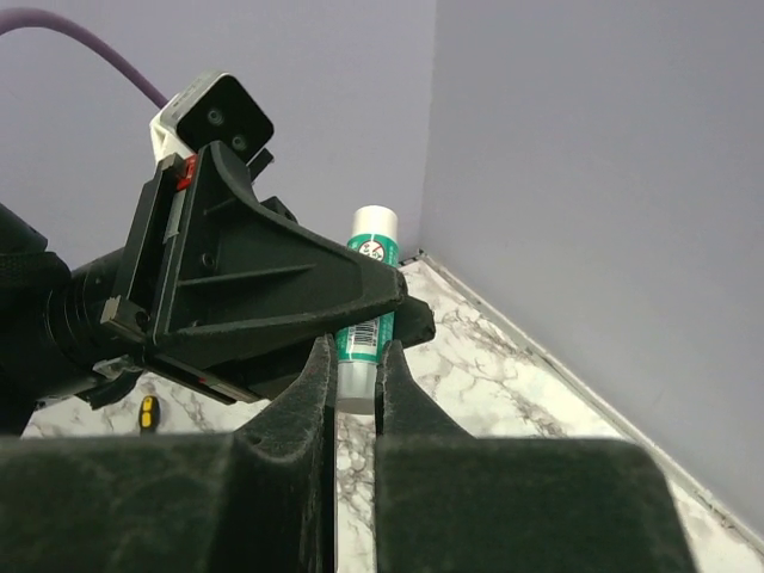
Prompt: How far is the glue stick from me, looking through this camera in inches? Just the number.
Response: 5.9

